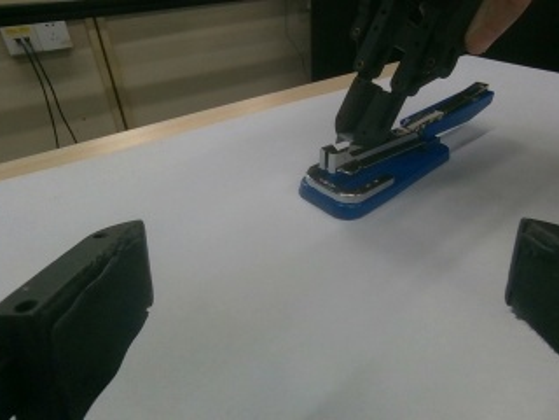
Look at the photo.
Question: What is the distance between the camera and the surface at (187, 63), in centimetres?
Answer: 147.2

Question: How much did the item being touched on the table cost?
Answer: The photo doesn't show its price, so I can't tell.

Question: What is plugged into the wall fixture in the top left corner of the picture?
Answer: Two black cables

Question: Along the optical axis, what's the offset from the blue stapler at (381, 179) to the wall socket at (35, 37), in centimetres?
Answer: 87.1

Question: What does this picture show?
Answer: A black robotic gripper reaches down to a blue stapler on a white tabletop, with another gripper's dark jaws in the foreground and power outlets on the wall behind.

